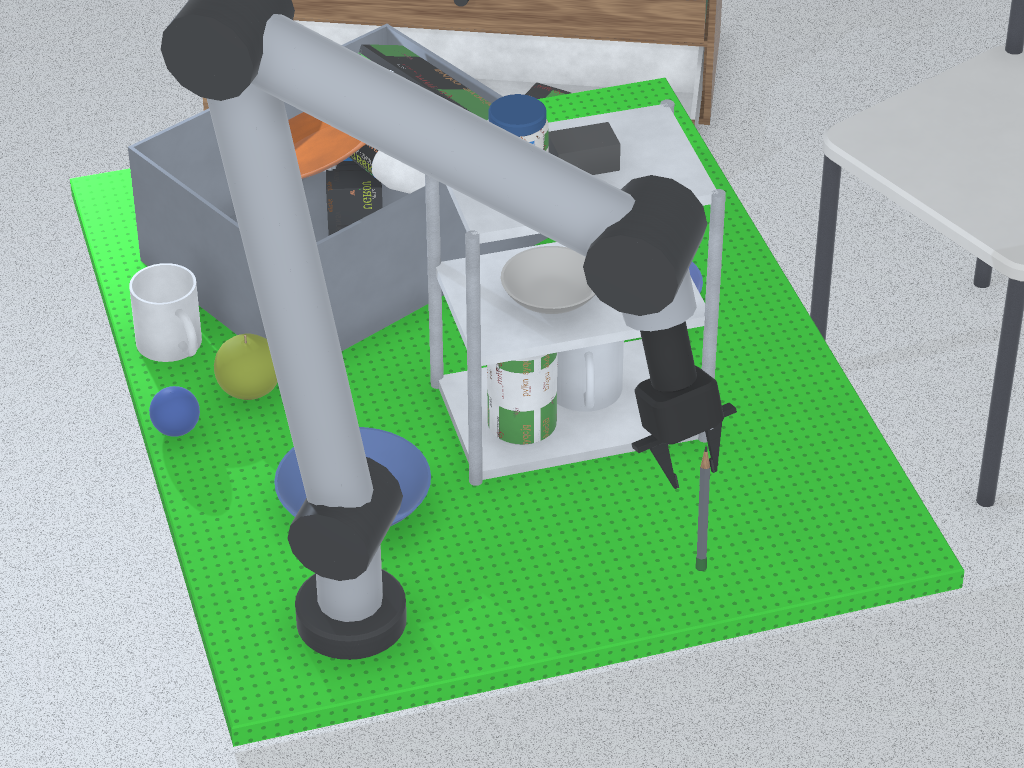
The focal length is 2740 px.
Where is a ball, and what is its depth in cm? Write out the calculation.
Location: (174, 411)
Opposite edges: (157, 429), (191, 394)
Size in pixels = sqrt((191 - 157)**2 + (429 - 394)**2) = 49 px
Actual size ~ 5.5 cm
Depth = focal length * actual size / size in pixels = 2740 * 5.5 / 49 = 307.6 cm
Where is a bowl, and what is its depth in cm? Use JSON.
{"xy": [547, 279], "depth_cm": 302.3}
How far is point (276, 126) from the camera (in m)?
2.469
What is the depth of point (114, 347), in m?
4.421
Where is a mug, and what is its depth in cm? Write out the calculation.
Location: (165, 312)
Opposite edges: (160, 264), (171, 361)
Size in pixels = sqrt((171 - 160)**2 + (361 - 264)**2) = 98 px
Actual size ~ 11.5 cm
Depth = focal length * actual size / size in pixels = 2740 * 11.5 / 98 = 321.5 cm
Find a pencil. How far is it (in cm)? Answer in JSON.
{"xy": [703, 513], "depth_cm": 259.6}
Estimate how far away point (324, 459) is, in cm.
268.7
